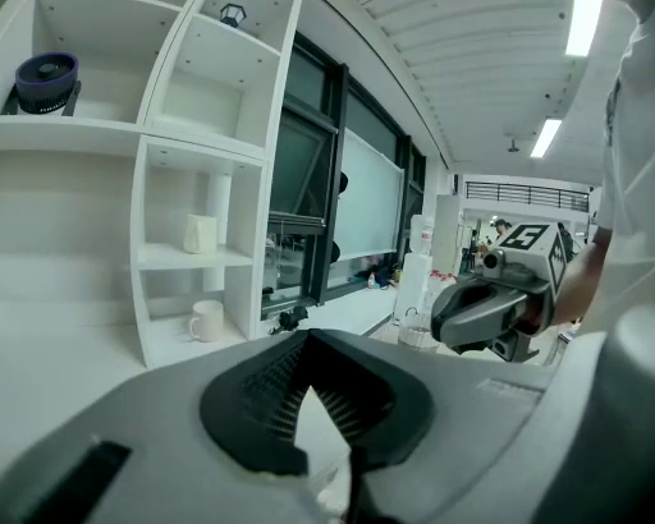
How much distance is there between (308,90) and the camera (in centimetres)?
127.7

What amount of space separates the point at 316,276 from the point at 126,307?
138.0cm

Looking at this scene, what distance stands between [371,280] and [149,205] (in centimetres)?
219.5

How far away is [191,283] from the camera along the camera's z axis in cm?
61.1

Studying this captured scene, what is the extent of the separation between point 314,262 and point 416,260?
4.300 feet

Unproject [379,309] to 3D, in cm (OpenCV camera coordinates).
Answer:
(55.5, 51.4, 205.6)

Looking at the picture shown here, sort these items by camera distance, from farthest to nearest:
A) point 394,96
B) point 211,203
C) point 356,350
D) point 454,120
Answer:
point 454,120 → point 394,96 → point 211,203 → point 356,350

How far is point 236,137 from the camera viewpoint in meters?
0.53

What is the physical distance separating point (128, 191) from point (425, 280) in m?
2.66

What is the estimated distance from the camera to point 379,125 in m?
2.16

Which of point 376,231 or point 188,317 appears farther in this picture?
point 376,231

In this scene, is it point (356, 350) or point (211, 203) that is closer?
point (356, 350)

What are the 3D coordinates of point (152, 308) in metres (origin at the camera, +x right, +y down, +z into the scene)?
(-0.541, 0.166, 0.463)

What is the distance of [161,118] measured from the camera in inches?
13.63

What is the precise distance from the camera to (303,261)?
1.74m

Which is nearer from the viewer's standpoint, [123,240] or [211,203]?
[123,240]

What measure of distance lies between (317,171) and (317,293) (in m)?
1.05

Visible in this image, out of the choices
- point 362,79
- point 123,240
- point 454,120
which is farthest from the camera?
point 454,120

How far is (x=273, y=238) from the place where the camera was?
1398mm

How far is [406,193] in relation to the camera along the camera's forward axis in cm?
278.4

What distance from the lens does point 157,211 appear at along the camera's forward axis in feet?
1.42

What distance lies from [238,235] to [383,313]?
198.9 centimetres

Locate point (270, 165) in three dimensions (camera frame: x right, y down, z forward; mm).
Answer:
(-138, -241, 428)
